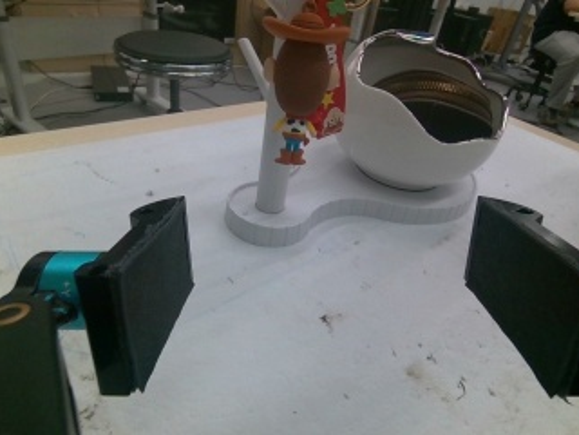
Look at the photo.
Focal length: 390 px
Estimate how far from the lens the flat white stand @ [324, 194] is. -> 293 millimetres.
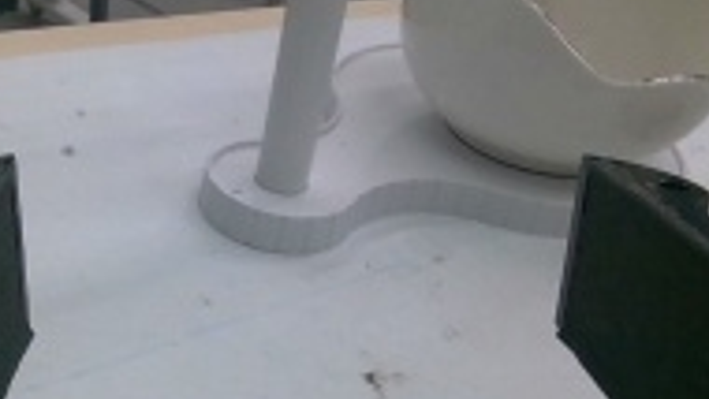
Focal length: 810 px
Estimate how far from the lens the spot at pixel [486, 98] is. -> 329 millimetres.
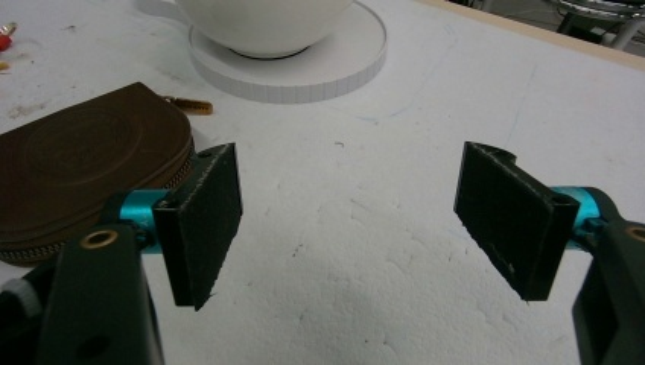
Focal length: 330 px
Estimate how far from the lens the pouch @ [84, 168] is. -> 161 millimetres.
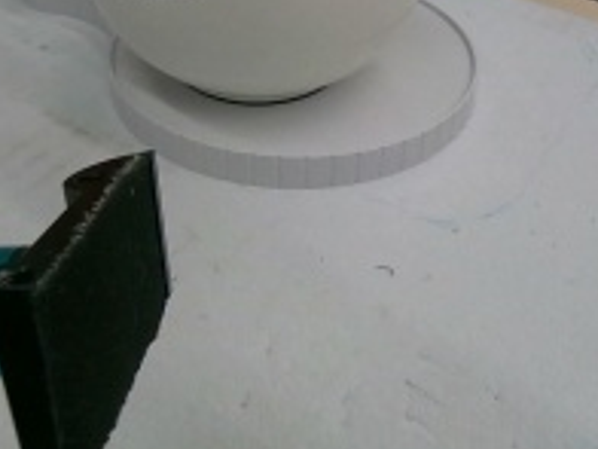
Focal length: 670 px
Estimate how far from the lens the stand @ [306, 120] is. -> 266 millimetres.
